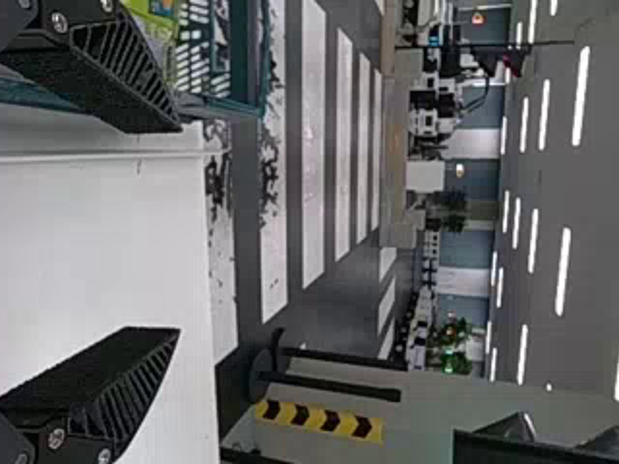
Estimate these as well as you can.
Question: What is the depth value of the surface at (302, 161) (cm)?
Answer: Roughly 318.1 cm from the viewpoint.

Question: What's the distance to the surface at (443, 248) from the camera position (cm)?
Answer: The camera is 1342.5 cm from the surface at (443, 248).

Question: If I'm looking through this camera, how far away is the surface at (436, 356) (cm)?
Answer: Approximately 1043.4 cm.

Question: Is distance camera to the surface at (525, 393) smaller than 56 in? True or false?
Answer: false

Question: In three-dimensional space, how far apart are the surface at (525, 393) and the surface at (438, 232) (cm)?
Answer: Straight line: 1108.7 cm.

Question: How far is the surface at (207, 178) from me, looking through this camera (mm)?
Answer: That's 2000 mm.

